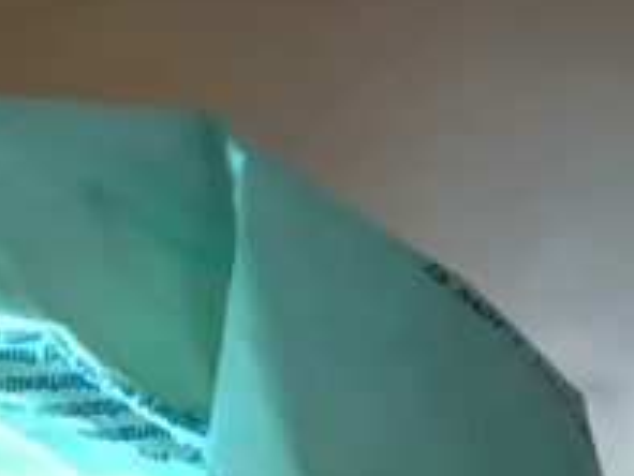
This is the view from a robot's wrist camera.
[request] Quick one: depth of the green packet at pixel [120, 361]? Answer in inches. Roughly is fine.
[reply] 4
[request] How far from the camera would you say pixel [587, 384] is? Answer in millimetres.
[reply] 301
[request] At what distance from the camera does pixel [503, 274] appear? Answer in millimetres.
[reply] 305
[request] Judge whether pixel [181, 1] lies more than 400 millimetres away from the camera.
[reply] no
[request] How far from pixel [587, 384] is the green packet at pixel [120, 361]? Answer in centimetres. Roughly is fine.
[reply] 23
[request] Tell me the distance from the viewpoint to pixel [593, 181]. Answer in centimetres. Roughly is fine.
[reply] 28
